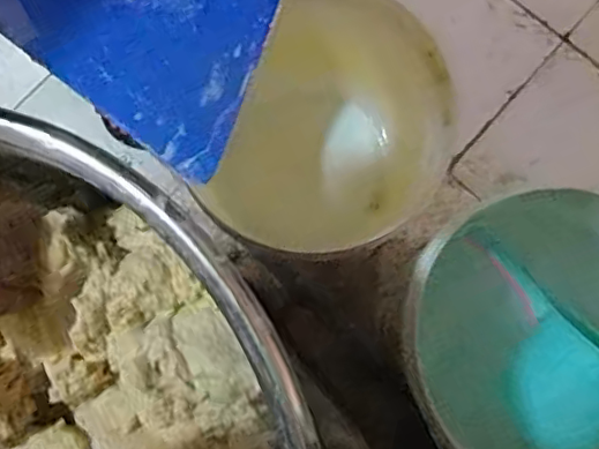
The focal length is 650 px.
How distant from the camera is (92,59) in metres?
0.270

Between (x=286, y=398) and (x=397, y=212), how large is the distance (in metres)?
0.740

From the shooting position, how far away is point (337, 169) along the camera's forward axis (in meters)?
1.112

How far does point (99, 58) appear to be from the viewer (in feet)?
0.881

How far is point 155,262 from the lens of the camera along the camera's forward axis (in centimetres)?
48.7

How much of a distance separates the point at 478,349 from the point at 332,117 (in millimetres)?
465

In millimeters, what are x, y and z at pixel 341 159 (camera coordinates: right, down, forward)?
(68, -111, 1105)

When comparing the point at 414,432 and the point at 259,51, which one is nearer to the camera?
the point at 259,51

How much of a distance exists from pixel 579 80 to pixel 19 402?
95.7 cm

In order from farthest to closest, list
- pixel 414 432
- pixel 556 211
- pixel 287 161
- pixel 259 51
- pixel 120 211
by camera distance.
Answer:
pixel 287 161
pixel 414 432
pixel 556 211
pixel 120 211
pixel 259 51

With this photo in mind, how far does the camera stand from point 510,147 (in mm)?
1076

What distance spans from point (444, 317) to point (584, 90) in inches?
20.52

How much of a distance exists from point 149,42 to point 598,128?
980mm

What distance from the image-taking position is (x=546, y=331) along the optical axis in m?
0.700

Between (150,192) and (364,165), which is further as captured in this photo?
(364,165)

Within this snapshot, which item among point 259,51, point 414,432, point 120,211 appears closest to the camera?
point 259,51

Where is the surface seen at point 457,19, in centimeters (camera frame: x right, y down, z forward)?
(27.9, -36.5, 114.5)

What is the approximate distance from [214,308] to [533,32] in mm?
855

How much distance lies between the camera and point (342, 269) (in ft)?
3.445

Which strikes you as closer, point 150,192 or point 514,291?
point 150,192

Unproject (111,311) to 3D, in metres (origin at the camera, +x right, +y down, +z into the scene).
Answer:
(-0.137, 0.062, 0.477)

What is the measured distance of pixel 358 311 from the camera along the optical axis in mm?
1043

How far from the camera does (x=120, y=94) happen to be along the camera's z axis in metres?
0.269
